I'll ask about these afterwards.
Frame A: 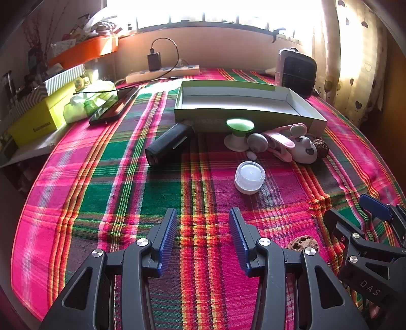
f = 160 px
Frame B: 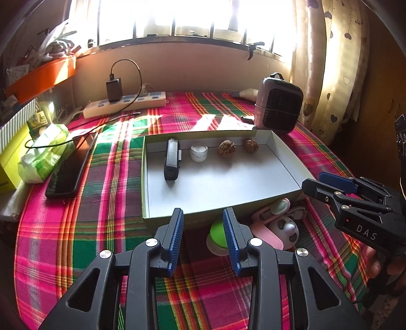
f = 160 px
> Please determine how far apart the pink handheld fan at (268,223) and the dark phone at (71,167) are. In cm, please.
31.5 cm
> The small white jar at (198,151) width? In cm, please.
2.6 cm
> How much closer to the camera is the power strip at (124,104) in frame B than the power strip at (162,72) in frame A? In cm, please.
6.1 cm
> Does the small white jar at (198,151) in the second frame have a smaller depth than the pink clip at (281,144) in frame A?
no
